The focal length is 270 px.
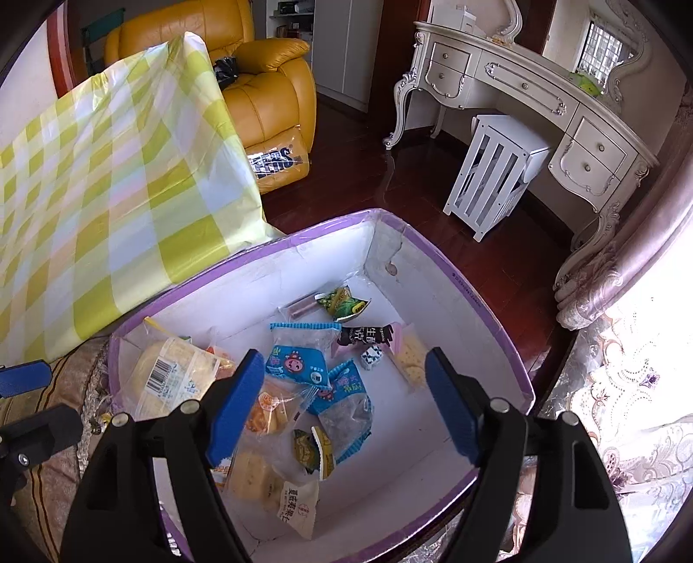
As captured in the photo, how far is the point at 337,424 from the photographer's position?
0.225 meters

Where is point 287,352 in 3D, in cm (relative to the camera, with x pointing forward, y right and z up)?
(24.8, -5.6, -6.5)

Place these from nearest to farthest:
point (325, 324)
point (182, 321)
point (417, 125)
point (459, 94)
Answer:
point (182, 321) < point (325, 324) < point (459, 94) < point (417, 125)

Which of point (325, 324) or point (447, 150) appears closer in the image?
point (325, 324)

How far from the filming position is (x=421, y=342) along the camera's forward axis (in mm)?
291

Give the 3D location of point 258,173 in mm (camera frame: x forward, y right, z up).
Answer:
(905, -327, 422)

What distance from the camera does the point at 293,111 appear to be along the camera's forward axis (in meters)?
0.860

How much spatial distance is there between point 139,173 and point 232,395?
330 mm

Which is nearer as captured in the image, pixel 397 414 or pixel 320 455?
pixel 320 455

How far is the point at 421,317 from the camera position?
0.294 meters

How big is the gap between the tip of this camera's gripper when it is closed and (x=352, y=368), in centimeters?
14.9

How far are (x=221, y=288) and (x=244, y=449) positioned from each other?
16.2cm

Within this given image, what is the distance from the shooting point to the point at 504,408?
6.6 cm

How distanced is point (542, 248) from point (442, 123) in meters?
1.008

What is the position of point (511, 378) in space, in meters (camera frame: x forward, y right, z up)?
(0.192, 0.146, -0.082)

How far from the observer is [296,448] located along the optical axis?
227 mm

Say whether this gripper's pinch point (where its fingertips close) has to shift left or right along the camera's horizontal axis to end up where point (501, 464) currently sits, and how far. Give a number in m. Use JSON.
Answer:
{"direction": "right", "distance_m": 0.037}

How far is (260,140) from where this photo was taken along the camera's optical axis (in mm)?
851

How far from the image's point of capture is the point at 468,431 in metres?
0.065

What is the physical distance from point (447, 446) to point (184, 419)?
0.272m

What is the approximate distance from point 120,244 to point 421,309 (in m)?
0.326

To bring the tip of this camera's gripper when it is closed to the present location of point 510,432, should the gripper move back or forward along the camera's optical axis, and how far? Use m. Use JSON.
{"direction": "back", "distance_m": 0.074}

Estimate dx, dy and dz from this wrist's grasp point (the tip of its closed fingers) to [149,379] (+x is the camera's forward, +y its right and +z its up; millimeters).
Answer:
(15, -142, -31)

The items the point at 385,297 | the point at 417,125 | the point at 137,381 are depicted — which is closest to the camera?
the point at 137,381

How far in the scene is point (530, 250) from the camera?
1.079 m

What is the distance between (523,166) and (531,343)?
64.9cm

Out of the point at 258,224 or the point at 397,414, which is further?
the point at 397,414
